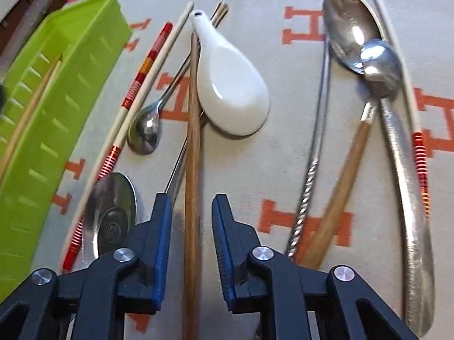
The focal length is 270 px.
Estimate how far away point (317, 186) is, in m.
0.120
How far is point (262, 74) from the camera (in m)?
0.163
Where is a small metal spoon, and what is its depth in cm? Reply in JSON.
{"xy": [148, 127], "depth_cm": 17.5}
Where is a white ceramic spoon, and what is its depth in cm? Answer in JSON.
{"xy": [231, 83], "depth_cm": 14.6}
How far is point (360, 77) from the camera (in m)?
0.135
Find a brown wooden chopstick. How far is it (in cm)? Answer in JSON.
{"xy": [192, 153], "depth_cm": 14.7}
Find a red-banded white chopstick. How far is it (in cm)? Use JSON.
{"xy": [140, 87], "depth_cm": 19.8}
